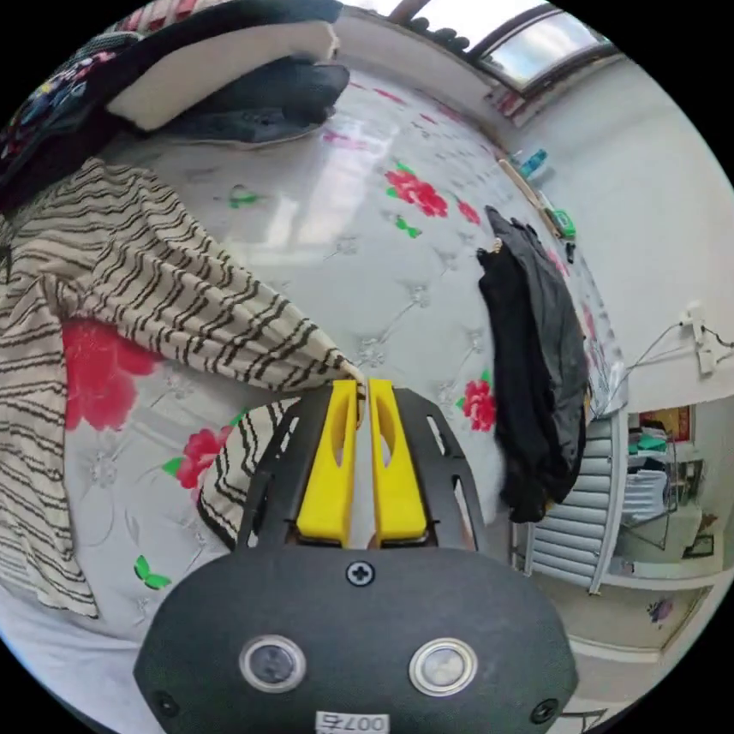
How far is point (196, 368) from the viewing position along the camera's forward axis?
276mm

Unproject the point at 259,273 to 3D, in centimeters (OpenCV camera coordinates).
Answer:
(-16.9, -15.3, 35.1)

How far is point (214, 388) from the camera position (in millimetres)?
285

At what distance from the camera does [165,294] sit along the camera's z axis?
25.3 centimetres

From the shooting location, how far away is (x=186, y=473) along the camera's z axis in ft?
0.790

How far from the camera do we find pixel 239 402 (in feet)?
0.970

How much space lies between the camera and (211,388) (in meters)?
0.283

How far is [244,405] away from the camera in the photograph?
0.297 meters

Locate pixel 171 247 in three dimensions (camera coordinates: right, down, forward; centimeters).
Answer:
(-28.3, -18.5, 26.0)

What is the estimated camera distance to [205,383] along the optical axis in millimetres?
281

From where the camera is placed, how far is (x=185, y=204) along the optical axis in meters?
0.315

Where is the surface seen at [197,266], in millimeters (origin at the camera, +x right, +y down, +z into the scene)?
(-236, -147, 274)
